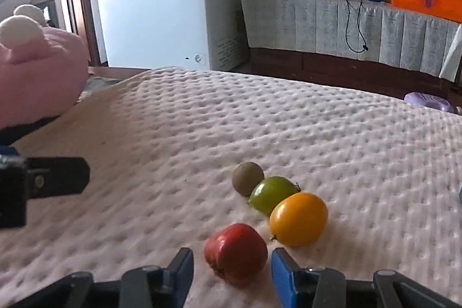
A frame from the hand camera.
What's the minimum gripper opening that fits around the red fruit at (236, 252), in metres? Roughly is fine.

The red fruit at (236, 252): about 0.03 metres.

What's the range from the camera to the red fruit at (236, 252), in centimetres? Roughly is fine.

Its depth is about 17 centimetres.

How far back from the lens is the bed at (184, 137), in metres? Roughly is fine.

Approximately 0.32 metres.

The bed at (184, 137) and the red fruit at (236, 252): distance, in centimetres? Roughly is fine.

Just about 18 centimetres.

